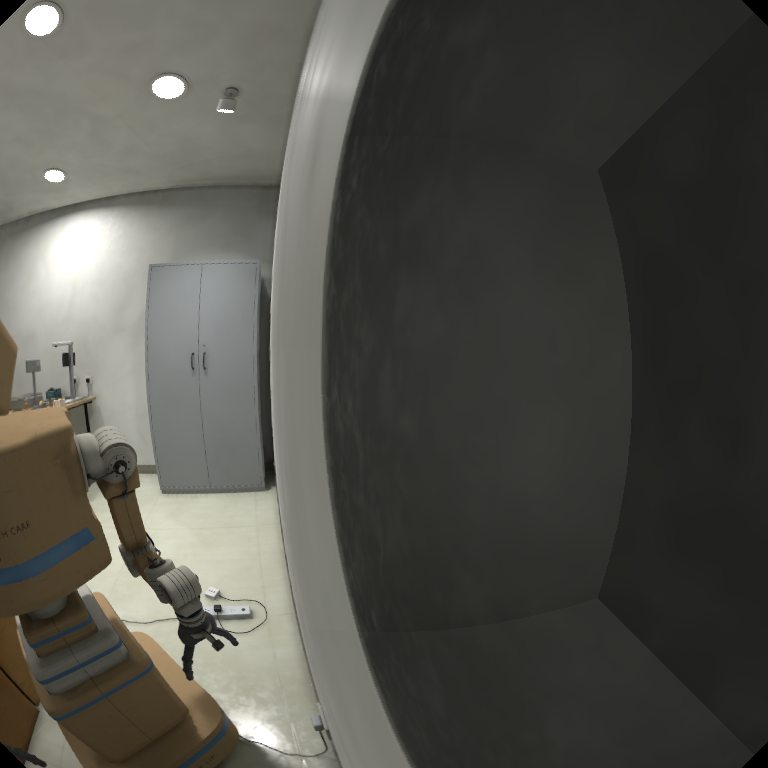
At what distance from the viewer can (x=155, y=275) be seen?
1.833 m

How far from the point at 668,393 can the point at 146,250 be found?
326.4cm

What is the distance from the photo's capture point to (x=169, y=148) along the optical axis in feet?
4.973

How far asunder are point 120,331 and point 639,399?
322.1 centimetres

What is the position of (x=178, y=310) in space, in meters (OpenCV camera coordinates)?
(-1.508, -0.539, 1.939)

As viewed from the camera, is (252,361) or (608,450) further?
(252,361)

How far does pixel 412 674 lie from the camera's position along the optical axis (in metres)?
0.235

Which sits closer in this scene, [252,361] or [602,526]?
[602,526]

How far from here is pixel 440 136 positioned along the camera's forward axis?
17.4 centimetres

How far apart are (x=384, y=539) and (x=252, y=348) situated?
215.0 centimetres

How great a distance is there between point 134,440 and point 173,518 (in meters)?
1.099

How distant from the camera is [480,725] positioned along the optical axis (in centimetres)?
12.4

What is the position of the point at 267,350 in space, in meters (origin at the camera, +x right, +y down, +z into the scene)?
(-1.026, -0.295, 2.647)

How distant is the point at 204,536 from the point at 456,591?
1990 mm

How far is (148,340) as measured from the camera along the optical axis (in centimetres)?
187.5

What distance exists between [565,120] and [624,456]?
13.4cm

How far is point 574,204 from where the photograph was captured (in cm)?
9.3

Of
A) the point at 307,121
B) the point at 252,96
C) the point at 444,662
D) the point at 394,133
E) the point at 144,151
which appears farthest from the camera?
the point at 144,151

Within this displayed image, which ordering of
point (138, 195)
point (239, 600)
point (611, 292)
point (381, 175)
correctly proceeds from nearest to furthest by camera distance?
point (611, 292) < point (381, 175) < point (239, 600) < point (138, 195)

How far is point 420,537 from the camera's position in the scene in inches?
8.91

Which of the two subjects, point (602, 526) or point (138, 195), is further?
point (138, 195)

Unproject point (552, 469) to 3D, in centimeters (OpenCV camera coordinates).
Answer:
(6.9, 3.5, 11.3)

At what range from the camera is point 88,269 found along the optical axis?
6.224ft
